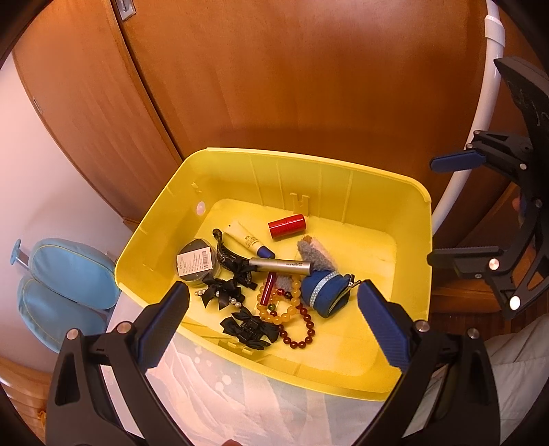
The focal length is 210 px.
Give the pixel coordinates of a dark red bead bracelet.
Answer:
(304,337)

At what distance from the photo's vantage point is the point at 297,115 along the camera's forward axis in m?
0.288

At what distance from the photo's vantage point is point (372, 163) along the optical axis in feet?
1.034

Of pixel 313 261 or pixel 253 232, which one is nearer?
pixel 313 261

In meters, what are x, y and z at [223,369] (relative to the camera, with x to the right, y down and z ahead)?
(-0.067, 0.197, 0.232)

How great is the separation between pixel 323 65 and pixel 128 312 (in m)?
0.496

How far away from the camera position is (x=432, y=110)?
7.67 inches

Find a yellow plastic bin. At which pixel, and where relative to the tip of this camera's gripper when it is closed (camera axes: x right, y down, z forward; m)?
[416, 219], offset (0.174, -0.041, 0.081)

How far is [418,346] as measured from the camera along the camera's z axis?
5.2 cm

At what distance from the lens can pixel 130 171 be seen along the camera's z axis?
0.522 metres

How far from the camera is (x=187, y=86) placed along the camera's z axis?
282mm

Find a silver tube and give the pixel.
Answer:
(280, 265)

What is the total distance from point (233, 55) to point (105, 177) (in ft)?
2.385

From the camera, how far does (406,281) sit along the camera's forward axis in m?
0.206

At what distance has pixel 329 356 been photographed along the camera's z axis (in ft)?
0.723

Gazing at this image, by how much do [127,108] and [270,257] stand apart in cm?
41.4

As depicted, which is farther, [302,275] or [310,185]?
[310,185]

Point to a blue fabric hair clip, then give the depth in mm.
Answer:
[324,293], 221 mm

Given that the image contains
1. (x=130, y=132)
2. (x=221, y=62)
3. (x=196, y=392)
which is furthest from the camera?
(x=130, y=132)

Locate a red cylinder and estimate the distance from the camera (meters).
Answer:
[286,225], 0.308 meters

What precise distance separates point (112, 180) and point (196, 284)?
0.650 m

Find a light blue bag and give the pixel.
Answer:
[65, 274]

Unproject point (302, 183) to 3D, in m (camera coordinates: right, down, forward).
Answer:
(0.042, -0.058, 0.288)
